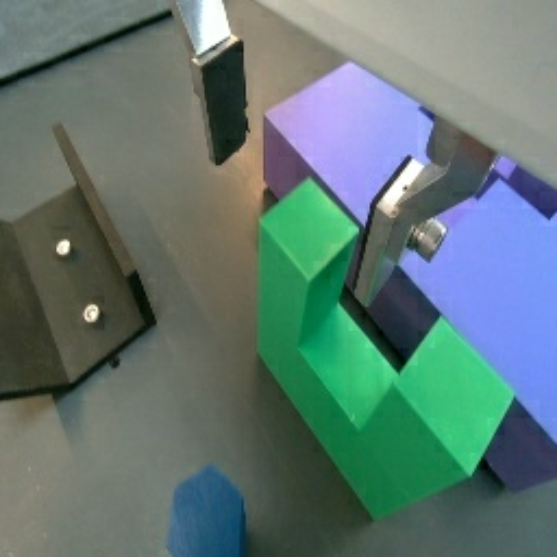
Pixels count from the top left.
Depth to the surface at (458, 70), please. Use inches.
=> 2.4 in.
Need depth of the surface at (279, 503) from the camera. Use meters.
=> 0.187 m.
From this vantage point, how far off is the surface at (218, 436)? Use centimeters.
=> 20.1 cm.
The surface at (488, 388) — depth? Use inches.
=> 4.5 in.
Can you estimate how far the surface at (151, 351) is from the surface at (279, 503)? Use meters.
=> 0.107 m.
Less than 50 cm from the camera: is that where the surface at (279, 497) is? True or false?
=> True.
